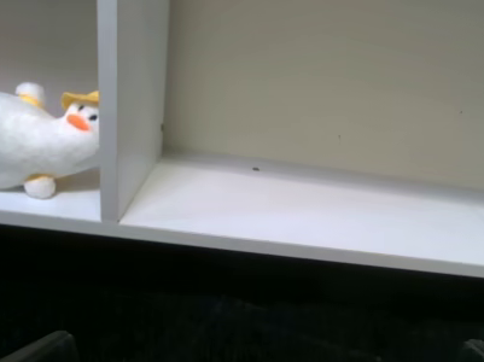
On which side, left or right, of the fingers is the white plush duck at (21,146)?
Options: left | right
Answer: left
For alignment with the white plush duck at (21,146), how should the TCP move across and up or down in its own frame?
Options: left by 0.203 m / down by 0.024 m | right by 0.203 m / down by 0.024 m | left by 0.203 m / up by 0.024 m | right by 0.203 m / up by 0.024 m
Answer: left by 0.203 m / down by 0.024 m
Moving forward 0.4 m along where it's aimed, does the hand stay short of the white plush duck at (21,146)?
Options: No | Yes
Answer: No
